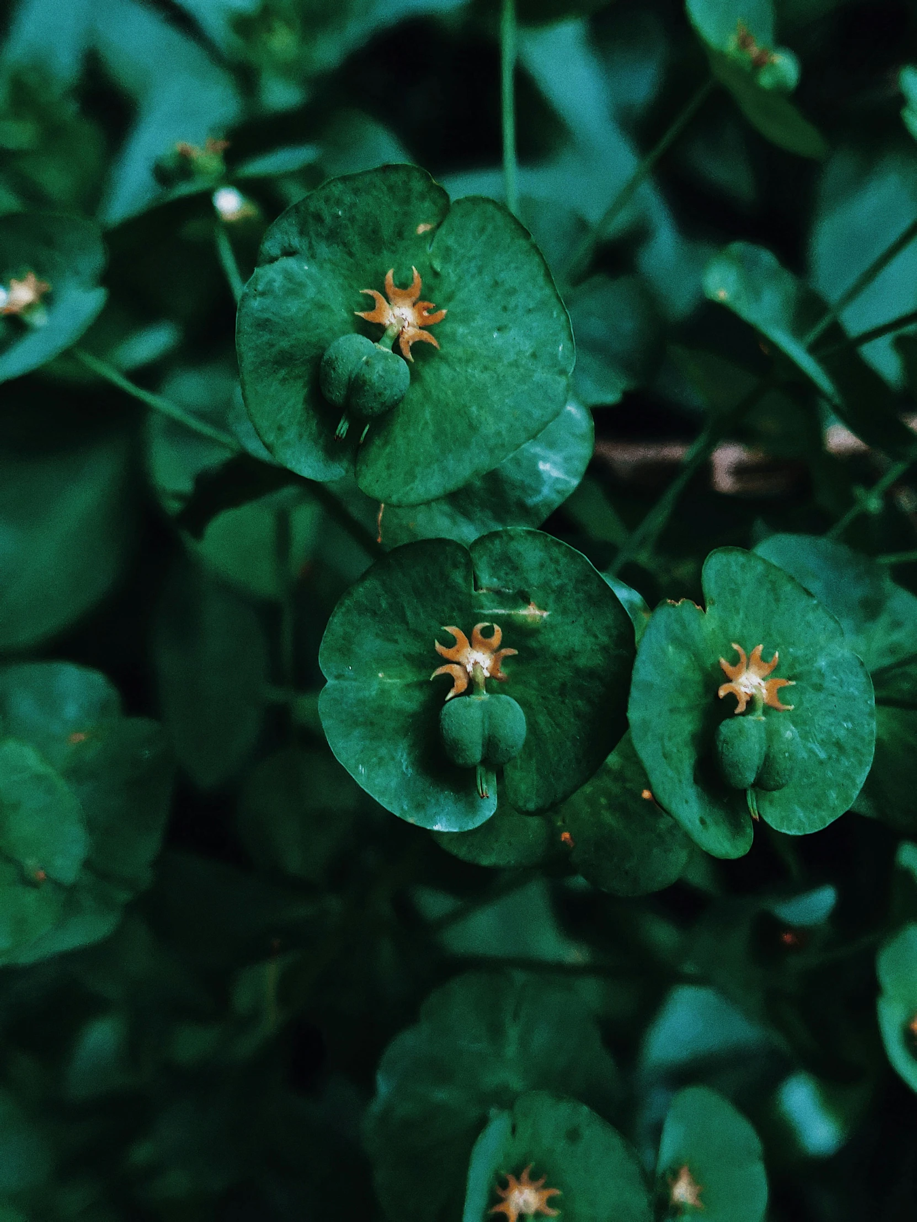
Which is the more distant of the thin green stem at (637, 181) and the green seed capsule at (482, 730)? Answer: It would be the thin green stem.
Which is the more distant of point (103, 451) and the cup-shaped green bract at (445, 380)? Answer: It would be point (103, 451).
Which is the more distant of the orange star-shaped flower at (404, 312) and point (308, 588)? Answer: It would be point (308, 588).
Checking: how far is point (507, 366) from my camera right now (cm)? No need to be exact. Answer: Depth: 7 cm.
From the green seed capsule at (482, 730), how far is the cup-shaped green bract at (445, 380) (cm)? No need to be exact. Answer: That's roughly 2 cm.
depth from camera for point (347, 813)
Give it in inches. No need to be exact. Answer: Roughly 4 in.
